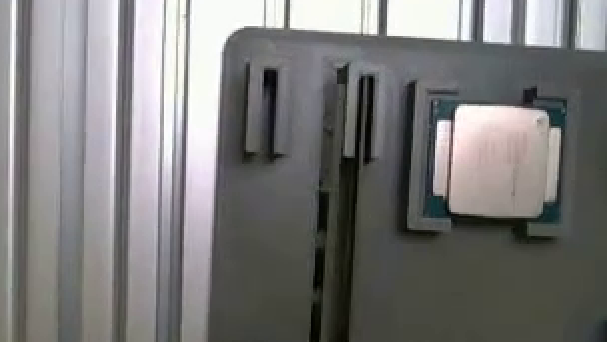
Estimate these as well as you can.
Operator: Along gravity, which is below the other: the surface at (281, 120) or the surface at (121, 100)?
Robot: The surface at (121, 100).
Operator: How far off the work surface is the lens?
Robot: 0.314 m.
